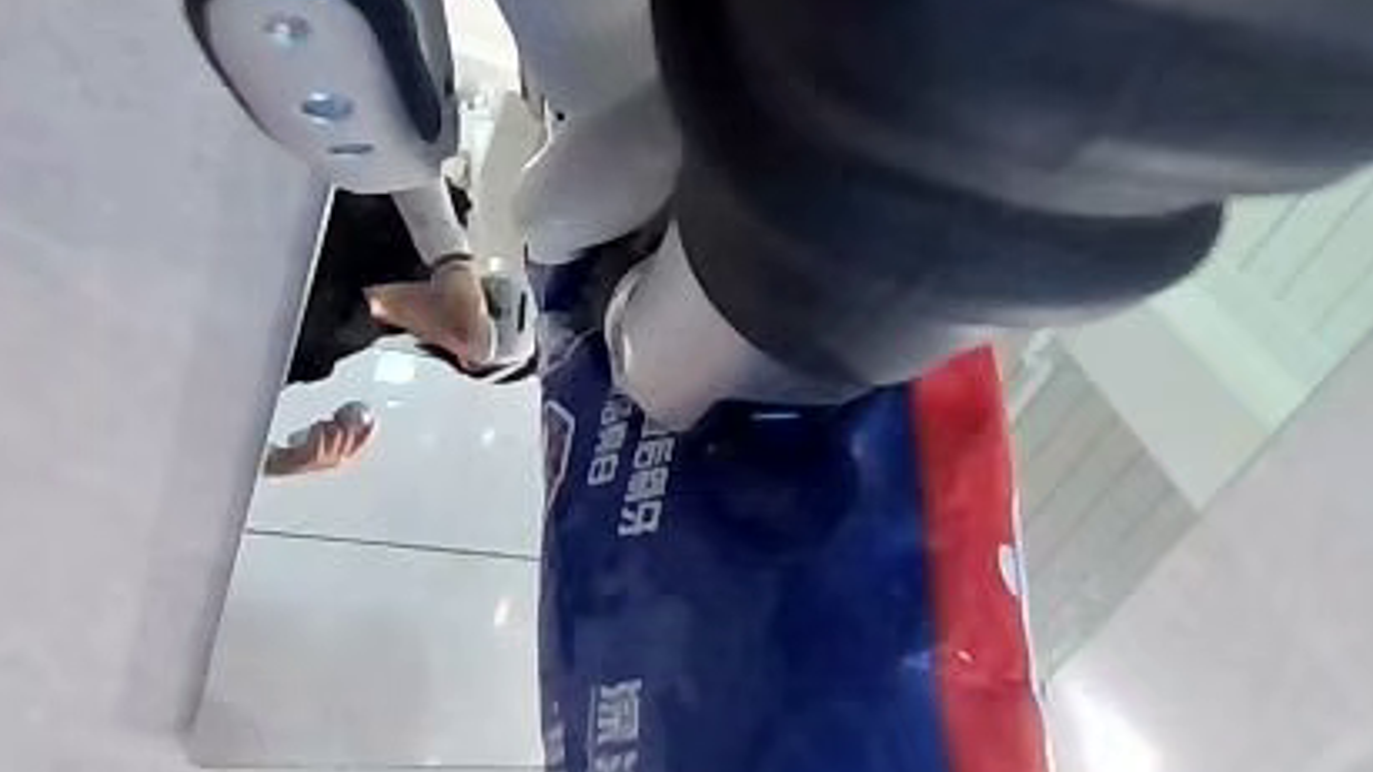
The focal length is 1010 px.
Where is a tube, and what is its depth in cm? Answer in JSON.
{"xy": [783, 726], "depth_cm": 9.1}
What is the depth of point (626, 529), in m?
0.108
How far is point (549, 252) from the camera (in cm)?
12.6
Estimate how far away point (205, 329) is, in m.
0.434
